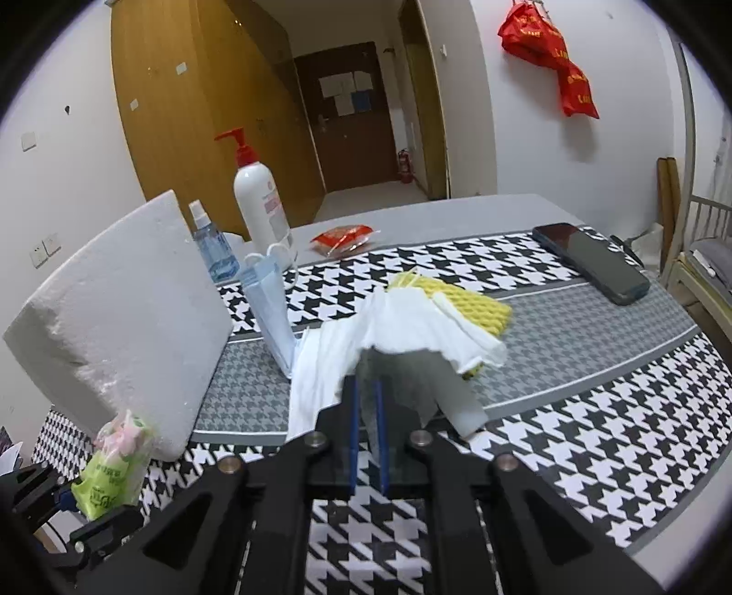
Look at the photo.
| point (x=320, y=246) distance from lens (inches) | 14.6 |
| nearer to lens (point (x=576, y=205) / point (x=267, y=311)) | point (x=267, y=311) |
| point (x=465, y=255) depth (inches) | 12.0 |
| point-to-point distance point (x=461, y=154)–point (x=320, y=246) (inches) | 60.6 |
